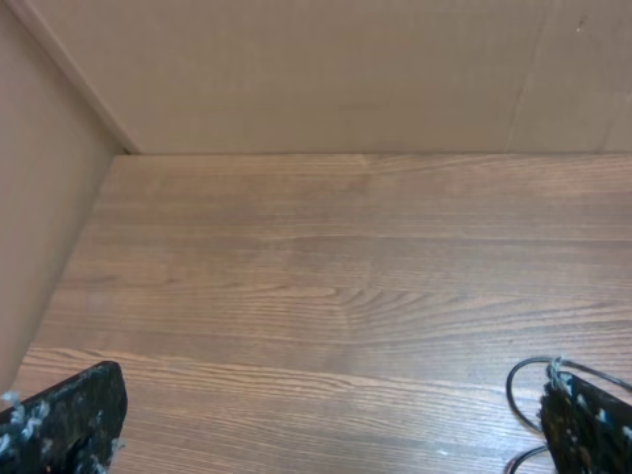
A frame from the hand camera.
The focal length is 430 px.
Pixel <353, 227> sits 27in from the camera.
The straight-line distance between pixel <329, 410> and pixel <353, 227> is 11in.
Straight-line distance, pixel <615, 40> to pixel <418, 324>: 17in.
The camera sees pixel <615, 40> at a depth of 20in.
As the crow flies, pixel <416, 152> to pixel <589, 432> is 27in.
